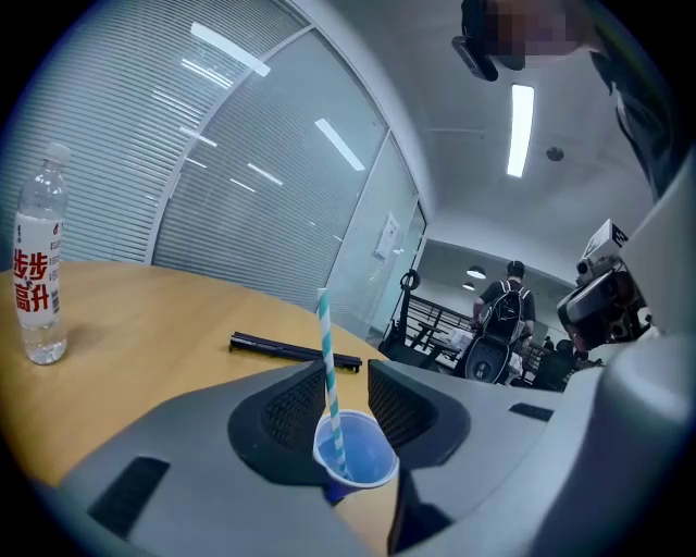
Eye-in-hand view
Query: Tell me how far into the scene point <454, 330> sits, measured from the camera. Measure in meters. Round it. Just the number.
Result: 2.0
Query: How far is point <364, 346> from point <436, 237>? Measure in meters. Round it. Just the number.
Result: 2.9
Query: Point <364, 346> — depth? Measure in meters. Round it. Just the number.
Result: 0.5
